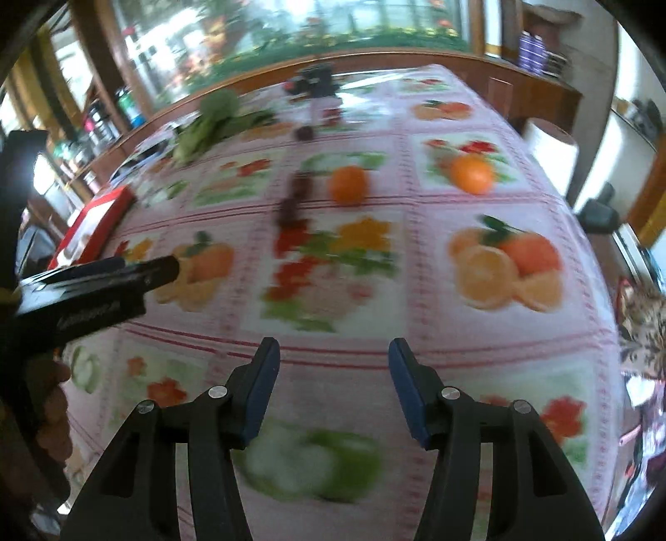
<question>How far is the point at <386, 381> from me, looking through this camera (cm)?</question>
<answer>12.2 cm</answer>
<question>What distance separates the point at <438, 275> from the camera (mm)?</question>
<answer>147 mm</answer>
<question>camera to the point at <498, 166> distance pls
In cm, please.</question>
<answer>18.3 cm</answer>
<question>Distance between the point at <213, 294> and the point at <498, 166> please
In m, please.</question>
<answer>0.266 m</answer>
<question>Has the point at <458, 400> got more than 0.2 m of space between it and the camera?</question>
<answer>No</answer>
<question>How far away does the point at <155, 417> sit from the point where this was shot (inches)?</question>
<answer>2.3 in</answer>
